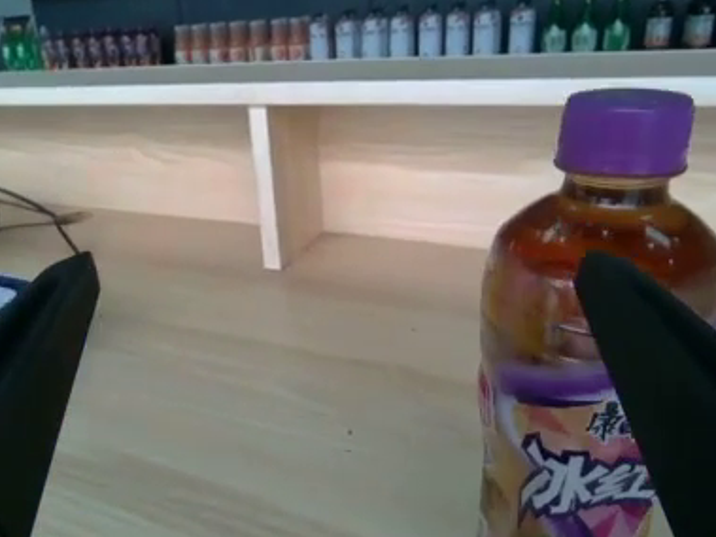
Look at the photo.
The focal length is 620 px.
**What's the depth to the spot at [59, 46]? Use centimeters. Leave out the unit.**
224.2

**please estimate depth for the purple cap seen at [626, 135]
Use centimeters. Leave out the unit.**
15.1

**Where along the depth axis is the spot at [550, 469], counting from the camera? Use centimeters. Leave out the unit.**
17.5

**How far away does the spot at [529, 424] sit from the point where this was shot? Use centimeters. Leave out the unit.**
17.3

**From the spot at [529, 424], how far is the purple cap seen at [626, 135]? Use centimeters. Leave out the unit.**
7.8

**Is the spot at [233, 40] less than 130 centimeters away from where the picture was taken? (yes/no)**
No

